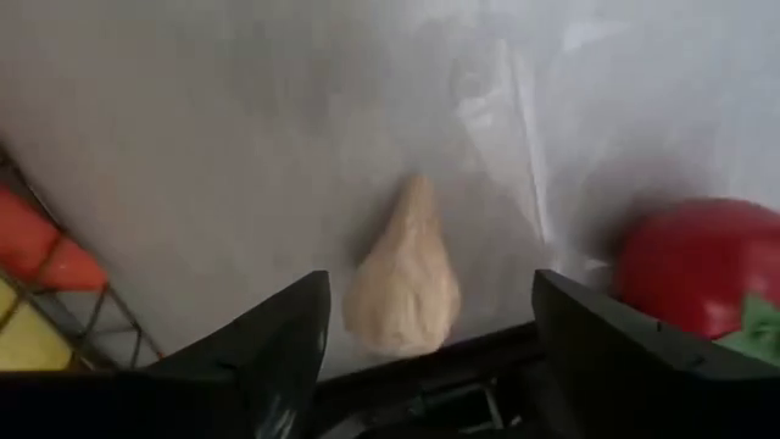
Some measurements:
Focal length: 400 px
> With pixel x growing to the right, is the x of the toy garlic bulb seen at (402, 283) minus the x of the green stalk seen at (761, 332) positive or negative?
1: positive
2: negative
2
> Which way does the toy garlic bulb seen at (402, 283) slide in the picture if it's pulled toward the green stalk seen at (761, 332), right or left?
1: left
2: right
2
